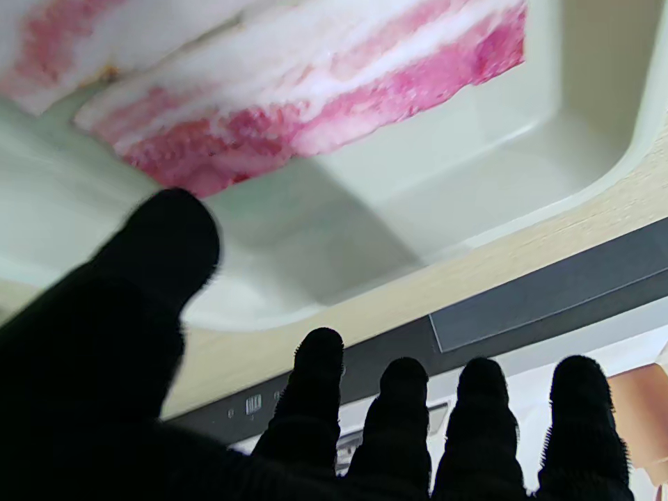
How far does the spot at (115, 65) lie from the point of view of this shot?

0.127 metres

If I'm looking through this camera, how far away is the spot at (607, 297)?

0.343 metres

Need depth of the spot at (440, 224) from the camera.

0.207 metres

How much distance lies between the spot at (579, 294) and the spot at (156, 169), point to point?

0.373 metres

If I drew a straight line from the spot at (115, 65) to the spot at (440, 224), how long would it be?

0.160 metres

